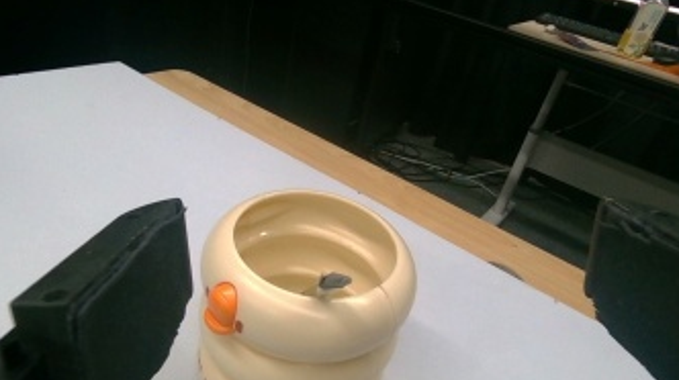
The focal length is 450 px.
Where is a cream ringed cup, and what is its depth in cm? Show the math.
Pixel: (307, 301)
Edges: (203, 311), (408, 311)
Span in the image = 408 − 203 = 205 px
Physical span ≈ 8.8 cm
Depth = focal length × physical span ÷ span in the image = 450 × 8.8 ÷ 205 = 19.3 cm
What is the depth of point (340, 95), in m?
1.638
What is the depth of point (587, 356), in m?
0.323
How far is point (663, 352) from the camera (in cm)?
7.3
